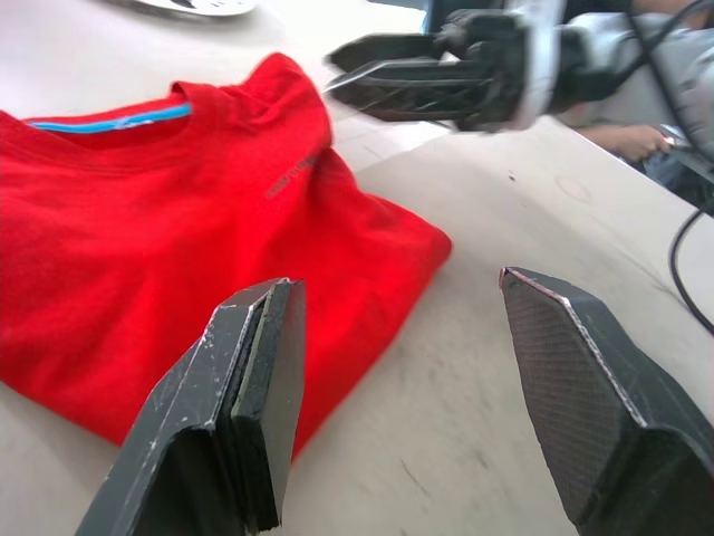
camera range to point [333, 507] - 14.8 centimetres.
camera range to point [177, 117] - 24.8 centimetres.
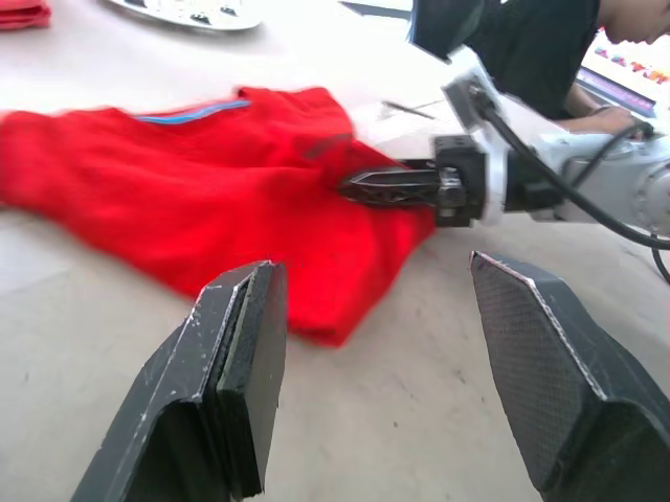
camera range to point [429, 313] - 23.9 centimetres.
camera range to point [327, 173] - 26.6 centimetres.
